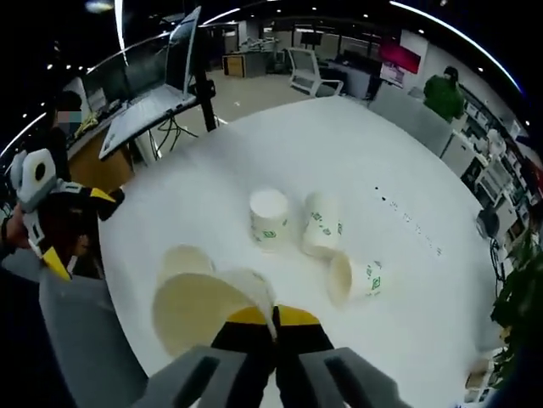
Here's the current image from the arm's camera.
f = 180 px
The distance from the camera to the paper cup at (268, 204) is 235 mm.
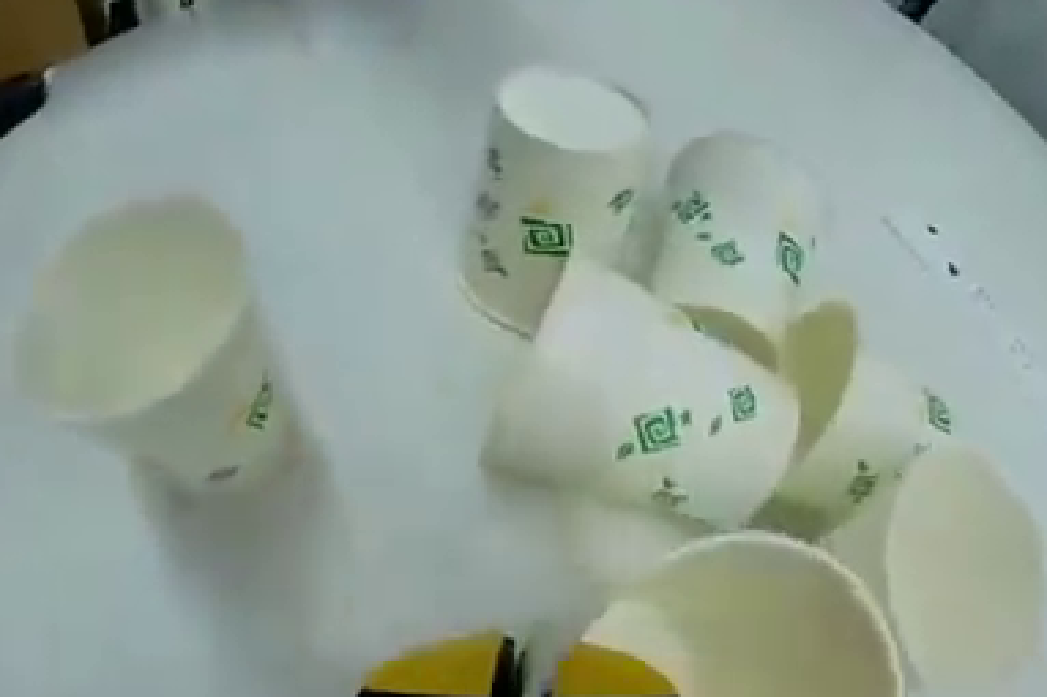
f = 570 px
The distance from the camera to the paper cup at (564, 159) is 168 mm.
